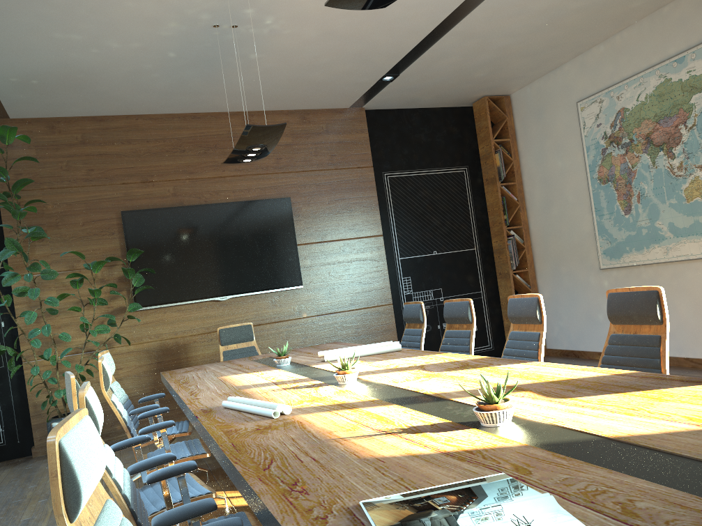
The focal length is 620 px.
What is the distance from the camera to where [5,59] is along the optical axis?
5.42 m

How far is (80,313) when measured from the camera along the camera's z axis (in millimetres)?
6944

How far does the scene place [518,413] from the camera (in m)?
2.24

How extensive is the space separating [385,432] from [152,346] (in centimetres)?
553

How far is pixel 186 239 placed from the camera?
7.36 meters

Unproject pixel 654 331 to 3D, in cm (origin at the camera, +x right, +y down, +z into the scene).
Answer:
(162, 37, 328)

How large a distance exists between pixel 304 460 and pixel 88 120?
20.7 ft

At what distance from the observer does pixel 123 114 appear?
729 cm

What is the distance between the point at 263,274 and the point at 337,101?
239 cm

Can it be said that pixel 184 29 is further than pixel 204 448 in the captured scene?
Yes

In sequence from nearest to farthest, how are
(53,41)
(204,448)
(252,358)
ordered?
(204,448)
(53,41)
(252,358)

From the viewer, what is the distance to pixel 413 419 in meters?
2.39

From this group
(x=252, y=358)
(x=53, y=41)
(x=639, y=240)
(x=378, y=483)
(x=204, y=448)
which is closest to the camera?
(x=378, y=483)

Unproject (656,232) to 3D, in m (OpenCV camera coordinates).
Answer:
(3.31, -0.33, 6.71)

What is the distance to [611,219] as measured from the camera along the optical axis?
7.29 metres

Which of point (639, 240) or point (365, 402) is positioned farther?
point (639, 240)

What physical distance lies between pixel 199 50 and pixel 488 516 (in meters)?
5.45

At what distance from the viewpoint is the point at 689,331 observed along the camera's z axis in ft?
21.2

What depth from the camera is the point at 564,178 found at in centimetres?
798

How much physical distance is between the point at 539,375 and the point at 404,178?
5976 mm

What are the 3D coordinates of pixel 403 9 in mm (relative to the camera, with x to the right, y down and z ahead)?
(463, -2243, 5570)

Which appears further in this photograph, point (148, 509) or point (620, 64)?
point (620, 64)

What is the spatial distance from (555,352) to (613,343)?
204 inches
